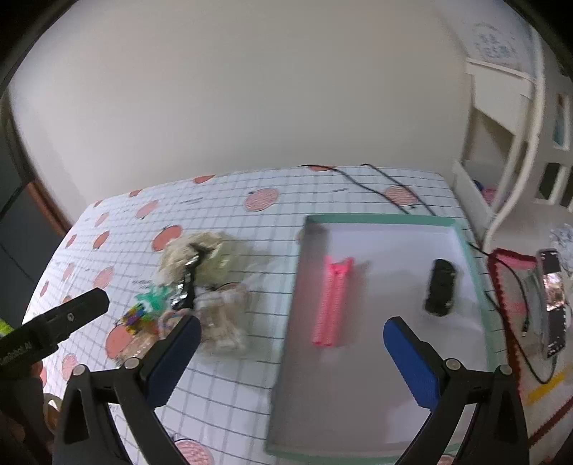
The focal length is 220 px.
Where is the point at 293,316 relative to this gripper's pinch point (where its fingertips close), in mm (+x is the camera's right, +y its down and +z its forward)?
(1, 37, 117)

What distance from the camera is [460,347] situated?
0.590ft

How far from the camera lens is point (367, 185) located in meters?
0.39

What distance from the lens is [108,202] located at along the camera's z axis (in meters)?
0.59

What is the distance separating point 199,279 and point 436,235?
358 millimetres

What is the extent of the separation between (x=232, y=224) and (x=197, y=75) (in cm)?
38.8

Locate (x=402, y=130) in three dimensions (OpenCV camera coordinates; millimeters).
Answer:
(259, -282, 405)

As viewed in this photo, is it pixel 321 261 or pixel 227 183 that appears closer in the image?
pixel 321 261

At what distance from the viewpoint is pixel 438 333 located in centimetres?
19.8

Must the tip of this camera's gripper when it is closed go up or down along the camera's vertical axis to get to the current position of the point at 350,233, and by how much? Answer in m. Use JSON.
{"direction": "up", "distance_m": 0.063}

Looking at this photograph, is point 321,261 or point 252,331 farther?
point 321,261

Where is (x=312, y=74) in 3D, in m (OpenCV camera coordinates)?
(0.045, -0.374, 0.350)

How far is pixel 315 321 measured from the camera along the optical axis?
0.784 feet

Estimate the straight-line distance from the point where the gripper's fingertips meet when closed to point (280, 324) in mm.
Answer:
129

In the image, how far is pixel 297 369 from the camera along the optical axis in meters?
0.21

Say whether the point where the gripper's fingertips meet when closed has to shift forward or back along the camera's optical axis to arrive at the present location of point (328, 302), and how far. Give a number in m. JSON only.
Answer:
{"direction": "forward", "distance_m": 0.099}

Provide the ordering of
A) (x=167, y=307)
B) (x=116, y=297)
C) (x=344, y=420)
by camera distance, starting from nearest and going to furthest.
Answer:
(x=344, y=420), (x=167, y=307), (x=116, y=297)

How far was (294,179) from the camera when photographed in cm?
43.3

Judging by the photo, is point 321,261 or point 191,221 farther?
point 191,221

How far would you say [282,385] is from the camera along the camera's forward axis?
0.20 m

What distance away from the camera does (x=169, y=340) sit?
0.249 ft

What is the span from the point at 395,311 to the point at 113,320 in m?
0.43

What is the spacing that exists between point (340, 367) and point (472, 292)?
0.19 metres

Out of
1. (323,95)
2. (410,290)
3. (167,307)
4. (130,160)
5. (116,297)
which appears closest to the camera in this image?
(410,290)

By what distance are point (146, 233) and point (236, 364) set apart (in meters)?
0.36

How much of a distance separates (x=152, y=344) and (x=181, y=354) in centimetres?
20.9

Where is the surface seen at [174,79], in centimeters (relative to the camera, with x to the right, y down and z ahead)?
(-28.8, -42.8, 36.0)
